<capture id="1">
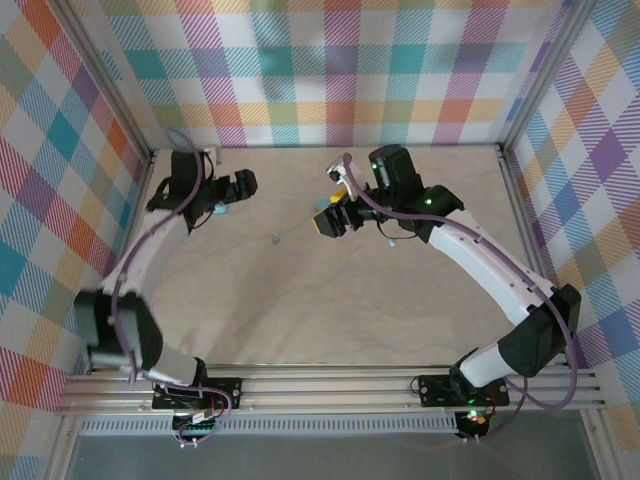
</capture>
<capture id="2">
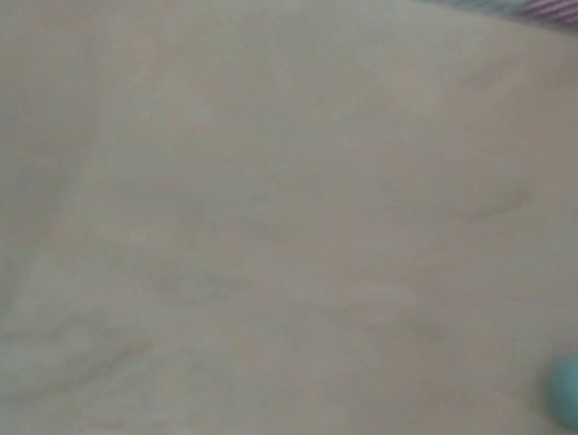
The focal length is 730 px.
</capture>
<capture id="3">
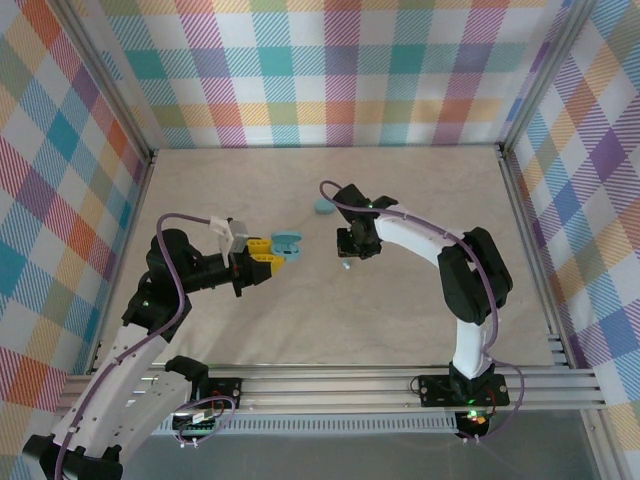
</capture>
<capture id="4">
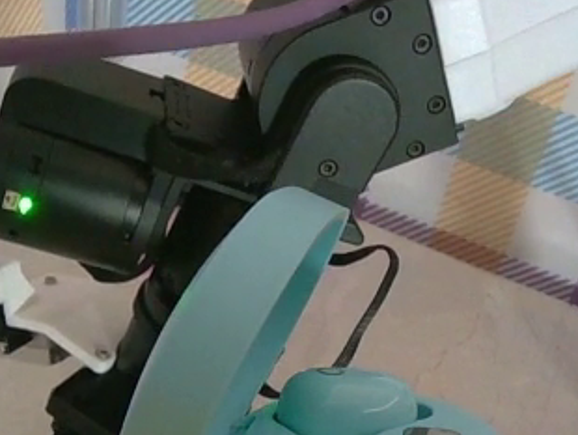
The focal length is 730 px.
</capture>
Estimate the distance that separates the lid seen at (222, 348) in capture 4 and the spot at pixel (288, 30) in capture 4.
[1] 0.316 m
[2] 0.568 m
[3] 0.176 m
3
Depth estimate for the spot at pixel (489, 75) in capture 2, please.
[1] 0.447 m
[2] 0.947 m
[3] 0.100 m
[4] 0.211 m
1
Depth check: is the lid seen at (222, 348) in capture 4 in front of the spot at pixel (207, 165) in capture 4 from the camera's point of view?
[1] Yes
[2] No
1
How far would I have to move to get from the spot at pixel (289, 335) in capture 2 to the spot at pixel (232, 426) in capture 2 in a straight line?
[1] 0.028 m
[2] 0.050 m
2
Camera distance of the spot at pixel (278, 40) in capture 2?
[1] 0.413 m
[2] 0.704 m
1
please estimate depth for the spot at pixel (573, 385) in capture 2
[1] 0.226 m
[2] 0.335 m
2
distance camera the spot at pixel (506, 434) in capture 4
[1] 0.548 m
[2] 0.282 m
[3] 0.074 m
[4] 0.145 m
1
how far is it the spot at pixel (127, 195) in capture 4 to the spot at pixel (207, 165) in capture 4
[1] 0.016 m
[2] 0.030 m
2
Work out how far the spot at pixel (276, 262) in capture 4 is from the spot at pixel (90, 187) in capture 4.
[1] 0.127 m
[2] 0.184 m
2
